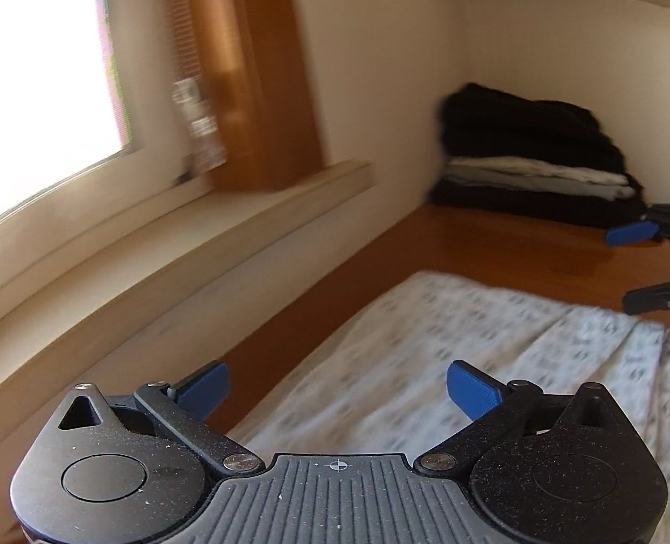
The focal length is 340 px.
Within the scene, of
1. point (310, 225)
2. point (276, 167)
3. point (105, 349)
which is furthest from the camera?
point (310, 225)

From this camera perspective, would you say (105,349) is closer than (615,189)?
Yes

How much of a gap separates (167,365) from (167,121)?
0.767 ft

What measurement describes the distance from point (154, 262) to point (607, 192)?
1.840 feet

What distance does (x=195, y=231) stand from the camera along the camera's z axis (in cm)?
23.8

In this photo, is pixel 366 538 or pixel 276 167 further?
pixel 276 167

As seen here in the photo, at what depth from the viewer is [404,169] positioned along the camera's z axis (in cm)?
46.5

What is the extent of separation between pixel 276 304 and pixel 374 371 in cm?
13.1

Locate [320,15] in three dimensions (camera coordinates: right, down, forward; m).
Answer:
(-0.016, -0.270, 0.279)

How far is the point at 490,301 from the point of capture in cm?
27.1

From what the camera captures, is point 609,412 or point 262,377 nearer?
point 609,412

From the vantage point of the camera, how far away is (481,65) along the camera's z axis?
2.022ft

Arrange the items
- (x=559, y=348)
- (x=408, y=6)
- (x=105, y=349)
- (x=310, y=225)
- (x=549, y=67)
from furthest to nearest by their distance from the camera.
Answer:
(x=549, y=67) → (x=408, y=6) → (x=310, y=225) → (x=559, y=348) → (x=105, y=349)

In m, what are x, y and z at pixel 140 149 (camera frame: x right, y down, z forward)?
(-0.189, -0.120, 0.274)

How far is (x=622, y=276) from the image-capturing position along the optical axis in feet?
0.90

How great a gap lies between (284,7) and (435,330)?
1.023 feet

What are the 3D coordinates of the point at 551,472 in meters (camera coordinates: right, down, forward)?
(0.042, 0.039, 0.046)

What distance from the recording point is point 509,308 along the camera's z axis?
0.26m

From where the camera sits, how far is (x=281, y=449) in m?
0.19

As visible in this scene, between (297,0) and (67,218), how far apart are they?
0.959 ft

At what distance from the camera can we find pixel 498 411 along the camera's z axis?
80 mm

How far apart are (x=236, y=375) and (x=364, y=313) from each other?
0.394 feet

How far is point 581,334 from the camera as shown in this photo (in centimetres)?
19.9
